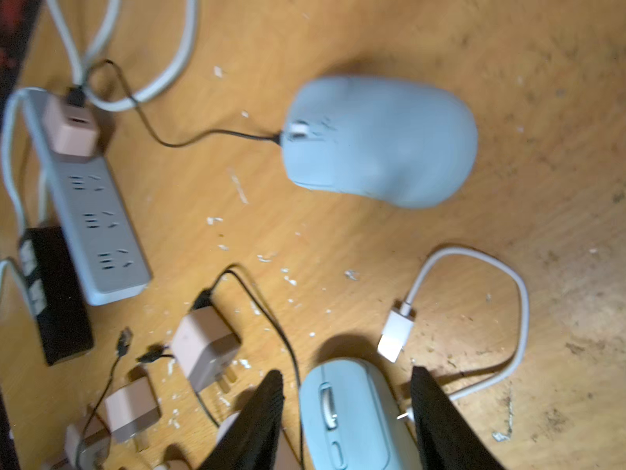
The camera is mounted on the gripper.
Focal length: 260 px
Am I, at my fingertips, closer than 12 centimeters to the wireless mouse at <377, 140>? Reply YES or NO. YES
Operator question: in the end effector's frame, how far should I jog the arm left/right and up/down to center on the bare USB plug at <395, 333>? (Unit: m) In the gripper's own frame, pointing the fingers straight at the bare USB plug at <395, 333> calls for a shift of 0.031 meters right and 0.028 meters down.
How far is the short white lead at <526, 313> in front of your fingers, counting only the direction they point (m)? 0.036 meters or so.
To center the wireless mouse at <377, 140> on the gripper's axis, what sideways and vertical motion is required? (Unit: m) The gripper should go 0.016 meters right and 0.069 meters up.
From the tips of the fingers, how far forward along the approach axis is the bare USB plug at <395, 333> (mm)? 49 millimeters.
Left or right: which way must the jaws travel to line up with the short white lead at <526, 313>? Right, no doubt.
